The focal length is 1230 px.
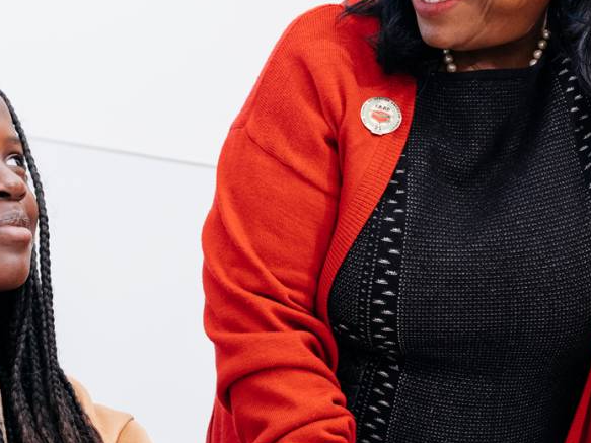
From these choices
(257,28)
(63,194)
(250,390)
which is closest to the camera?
(250,390)

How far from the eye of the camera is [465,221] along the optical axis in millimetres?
1125

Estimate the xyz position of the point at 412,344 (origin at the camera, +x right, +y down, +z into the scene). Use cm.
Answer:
(10, 11, 110)

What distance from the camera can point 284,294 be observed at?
42.9 inches

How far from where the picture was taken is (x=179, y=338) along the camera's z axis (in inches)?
170

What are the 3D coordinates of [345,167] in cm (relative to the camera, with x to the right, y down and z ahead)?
(5, -5, 114)

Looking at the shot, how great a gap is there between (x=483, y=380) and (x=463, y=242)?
0.13 metres

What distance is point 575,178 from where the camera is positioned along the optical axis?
3.74ft

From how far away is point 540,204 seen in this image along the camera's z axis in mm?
1129

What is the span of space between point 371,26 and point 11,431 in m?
0.52

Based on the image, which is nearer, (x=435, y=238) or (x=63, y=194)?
(x=435, y=238)

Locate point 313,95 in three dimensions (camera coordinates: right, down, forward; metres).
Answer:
(0.02, -0.12, 1.16)

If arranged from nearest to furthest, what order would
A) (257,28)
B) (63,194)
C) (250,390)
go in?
(250,390) → (63,194) → (257,28)

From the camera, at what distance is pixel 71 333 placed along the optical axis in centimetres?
400

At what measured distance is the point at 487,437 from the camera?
3.67ft

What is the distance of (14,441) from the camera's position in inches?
43.7

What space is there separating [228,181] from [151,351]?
3145 millimetres

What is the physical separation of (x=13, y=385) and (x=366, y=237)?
36 centimetres

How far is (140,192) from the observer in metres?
4.27

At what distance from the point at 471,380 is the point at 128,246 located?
3.18 meters

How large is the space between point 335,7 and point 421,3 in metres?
0.17

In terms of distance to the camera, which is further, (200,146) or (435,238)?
(200,146)

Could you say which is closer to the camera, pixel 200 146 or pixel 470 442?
pixel 470 442
